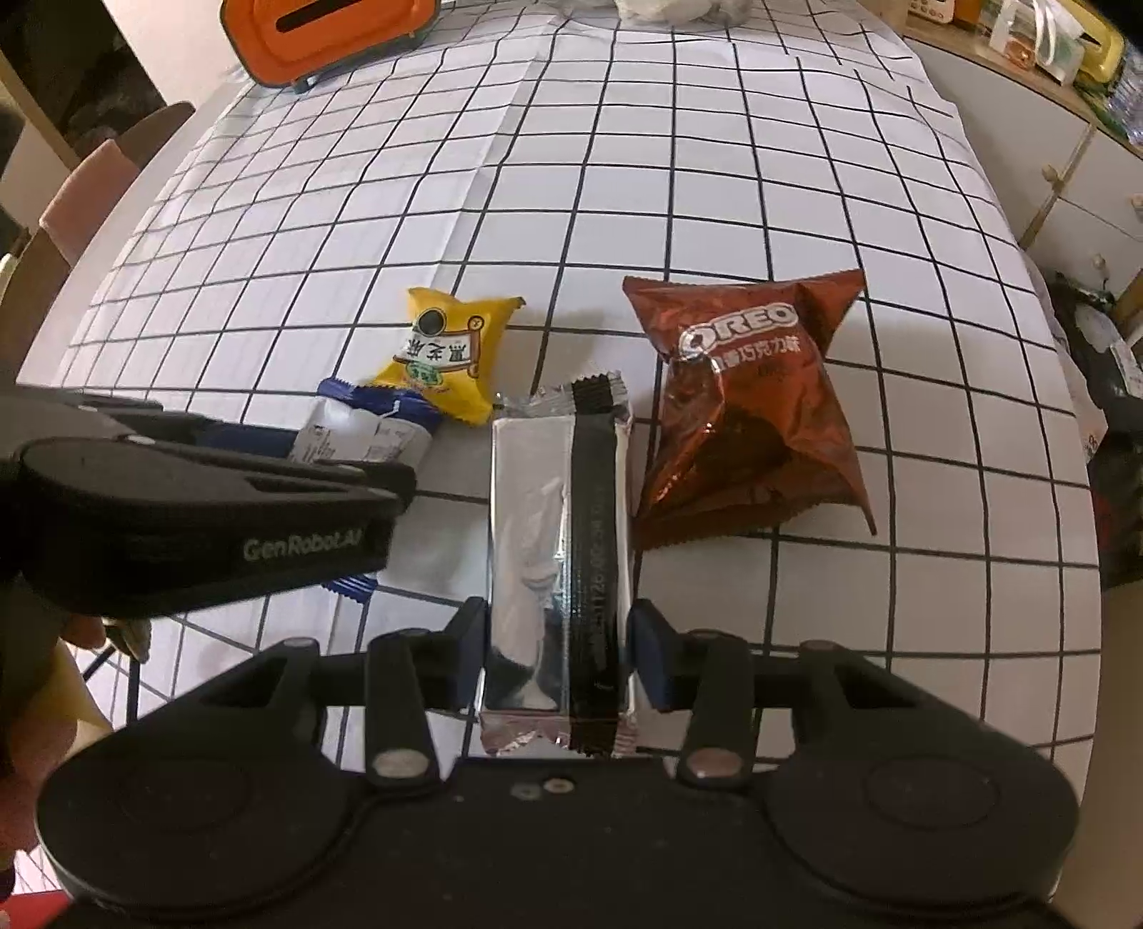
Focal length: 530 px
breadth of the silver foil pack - 4 cm.
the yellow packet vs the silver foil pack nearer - The silver foil pack.
